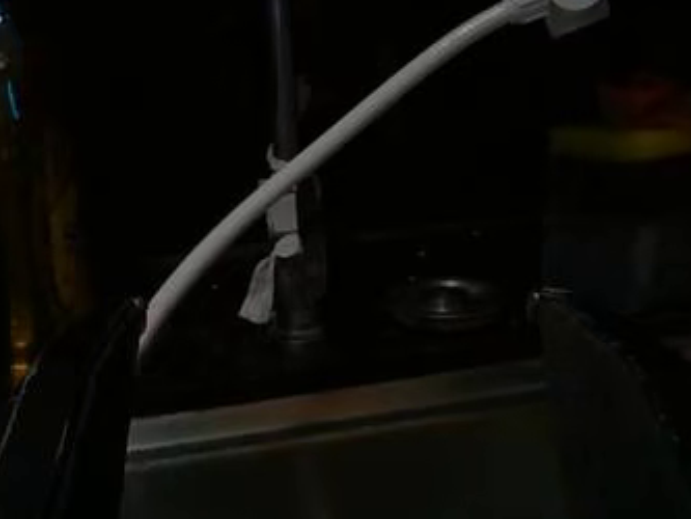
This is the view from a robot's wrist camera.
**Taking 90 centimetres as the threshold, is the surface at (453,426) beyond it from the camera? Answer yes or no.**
No

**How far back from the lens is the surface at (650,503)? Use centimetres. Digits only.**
8.0

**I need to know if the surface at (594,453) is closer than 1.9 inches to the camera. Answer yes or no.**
No

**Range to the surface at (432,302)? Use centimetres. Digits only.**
60.4

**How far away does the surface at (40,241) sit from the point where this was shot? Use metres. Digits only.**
0.494

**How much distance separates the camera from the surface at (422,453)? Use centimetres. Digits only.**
51.6

